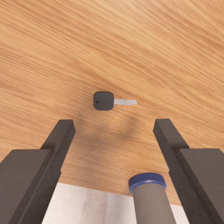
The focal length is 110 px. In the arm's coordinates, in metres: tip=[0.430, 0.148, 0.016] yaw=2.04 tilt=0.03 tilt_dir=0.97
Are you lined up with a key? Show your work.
Key: at (109, 101)
Going straight down, the gripper lands at: (112, 93)
Offset right in the picture ≈ -0.005 m
Offset up in the picture ≈ -0.010 m
Picture right, in the arm's axes = (cos(yaw), sin(yaw)) = (cos(2.04), sin(2.04)) = (-0.452, 0.892)
Picture up, in the arm's axes = (-sin(yaw), cos(yaw)) = (-0.892, -0.452)
Move = offset right × picture right + offset up × picture up = -0.005 × (-0.452, 0.892) + (-0.010) × (-0.892, -0.452) = (0.011, 0.000) m
Goal = tip + move = (0.430, 0.148) + (0.011, 0.000) = (0.441, 0.148) m
Length of the move = √(0.011² + 0.000²) = 0.011 m
Lined up (within 0.02 m)? 0.011 < 0.02, so yes
